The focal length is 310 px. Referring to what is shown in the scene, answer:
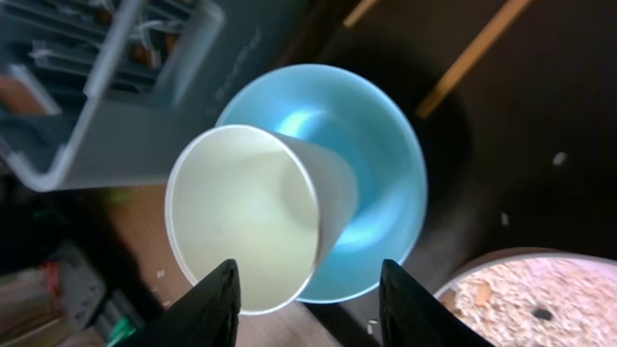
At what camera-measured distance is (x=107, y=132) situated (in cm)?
15.5

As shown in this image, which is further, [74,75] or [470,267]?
[74,75]

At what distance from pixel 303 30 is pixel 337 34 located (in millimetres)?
22

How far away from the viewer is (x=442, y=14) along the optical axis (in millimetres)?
166

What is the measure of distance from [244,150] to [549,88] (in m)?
0.15

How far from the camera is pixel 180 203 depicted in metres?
0.14

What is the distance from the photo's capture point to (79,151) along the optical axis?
0.496ft

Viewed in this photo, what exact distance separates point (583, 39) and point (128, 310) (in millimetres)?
358

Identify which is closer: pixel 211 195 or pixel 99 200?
pixel 211 195

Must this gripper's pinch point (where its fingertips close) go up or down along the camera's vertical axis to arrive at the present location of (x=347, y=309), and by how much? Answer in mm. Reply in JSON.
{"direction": "down", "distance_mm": 54}

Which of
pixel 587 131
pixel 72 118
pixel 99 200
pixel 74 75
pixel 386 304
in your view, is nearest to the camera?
pixel 386 304

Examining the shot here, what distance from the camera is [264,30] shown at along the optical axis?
18.3 centimetres

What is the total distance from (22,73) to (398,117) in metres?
0.26

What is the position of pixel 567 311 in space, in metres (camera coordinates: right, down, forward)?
(0.126, 0.067, 0.150)

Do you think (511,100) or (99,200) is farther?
(99,200)

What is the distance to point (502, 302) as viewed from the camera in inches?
6.26

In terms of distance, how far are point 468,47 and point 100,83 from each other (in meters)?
0.18

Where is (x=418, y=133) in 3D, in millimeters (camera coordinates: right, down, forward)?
(64, -22, 175)

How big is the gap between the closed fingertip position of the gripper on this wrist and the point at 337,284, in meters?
0.07

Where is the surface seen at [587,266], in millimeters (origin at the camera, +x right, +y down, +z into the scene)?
(133, 45, 146)

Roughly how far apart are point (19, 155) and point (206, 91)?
0.351 ft

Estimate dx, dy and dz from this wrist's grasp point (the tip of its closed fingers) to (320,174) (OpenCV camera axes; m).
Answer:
(0.006, -0.034, 0.025)

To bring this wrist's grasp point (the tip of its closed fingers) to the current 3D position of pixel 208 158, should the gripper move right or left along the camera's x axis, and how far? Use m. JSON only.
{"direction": "left", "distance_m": 0.042}

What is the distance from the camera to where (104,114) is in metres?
0.15

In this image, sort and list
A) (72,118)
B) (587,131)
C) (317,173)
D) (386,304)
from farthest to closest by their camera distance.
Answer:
(72,118) → (587,131) → (317,173) → (386,304)

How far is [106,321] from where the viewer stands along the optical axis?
0.28 meters

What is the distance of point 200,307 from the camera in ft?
0.22
